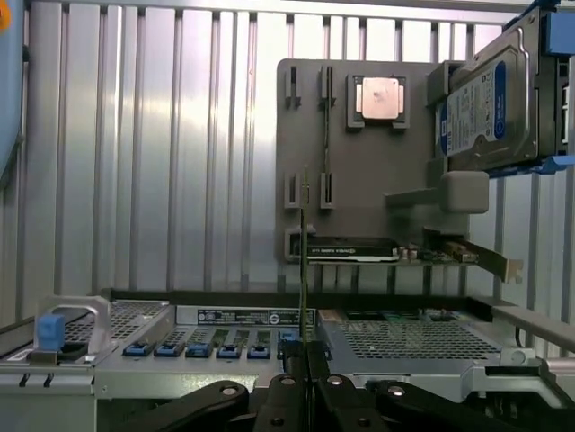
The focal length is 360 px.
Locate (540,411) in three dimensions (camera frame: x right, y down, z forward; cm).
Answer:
(21.3, 16.1, 29.4)

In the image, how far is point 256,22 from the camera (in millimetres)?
383

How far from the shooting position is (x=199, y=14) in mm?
377

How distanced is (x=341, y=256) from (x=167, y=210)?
7.61 inches

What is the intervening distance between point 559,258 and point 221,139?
39.9 cm

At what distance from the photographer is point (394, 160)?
1.234 ft

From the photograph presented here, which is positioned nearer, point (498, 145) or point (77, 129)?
point (498, 145)

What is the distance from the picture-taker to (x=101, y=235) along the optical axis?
375 millimetres

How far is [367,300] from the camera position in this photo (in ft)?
1.209

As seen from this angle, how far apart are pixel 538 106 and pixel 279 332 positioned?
0.915 ft

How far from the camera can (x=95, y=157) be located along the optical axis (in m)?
0.374

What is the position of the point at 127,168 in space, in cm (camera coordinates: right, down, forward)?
(-17.0, -5.5, 37.5)

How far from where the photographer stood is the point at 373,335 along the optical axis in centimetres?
29.0

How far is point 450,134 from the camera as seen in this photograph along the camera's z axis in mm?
339

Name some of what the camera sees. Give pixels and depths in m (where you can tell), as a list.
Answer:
- ram [305,261]
- expansion card [359,251]: 0.303 m

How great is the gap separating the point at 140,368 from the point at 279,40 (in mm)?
340

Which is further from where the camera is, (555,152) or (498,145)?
(498,145)
